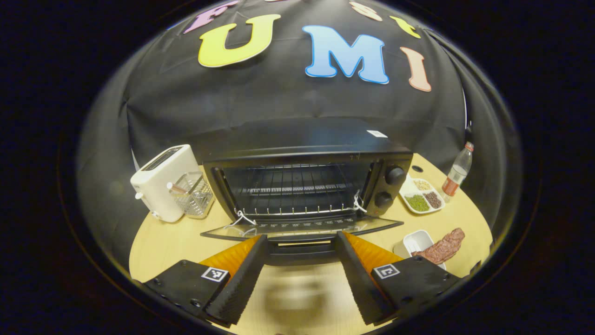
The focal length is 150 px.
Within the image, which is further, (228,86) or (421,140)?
(421,140)

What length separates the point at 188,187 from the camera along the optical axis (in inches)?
14.04

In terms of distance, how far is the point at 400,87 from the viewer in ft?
1.379

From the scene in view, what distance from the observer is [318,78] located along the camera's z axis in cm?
42.4

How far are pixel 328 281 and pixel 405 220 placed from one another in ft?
0.821

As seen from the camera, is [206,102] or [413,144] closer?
[206,102]

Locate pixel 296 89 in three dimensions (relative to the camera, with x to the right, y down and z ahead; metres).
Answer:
(-0.004, -0.313, 0.440)

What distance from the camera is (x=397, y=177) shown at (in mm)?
212

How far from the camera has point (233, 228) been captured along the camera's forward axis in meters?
0.306

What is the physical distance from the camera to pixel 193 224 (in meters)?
0.310

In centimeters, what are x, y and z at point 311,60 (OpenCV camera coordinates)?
(4.8, -43.7, 38.3)

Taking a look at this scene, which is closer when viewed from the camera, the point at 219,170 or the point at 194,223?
the point at 219,170

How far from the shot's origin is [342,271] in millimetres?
206

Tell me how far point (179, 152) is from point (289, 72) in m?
0.455

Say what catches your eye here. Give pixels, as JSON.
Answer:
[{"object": "oven", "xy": [307, 179]}]

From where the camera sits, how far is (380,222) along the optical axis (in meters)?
0.296

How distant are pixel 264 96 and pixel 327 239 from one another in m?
0.498

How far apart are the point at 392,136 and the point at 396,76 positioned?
1.041ft
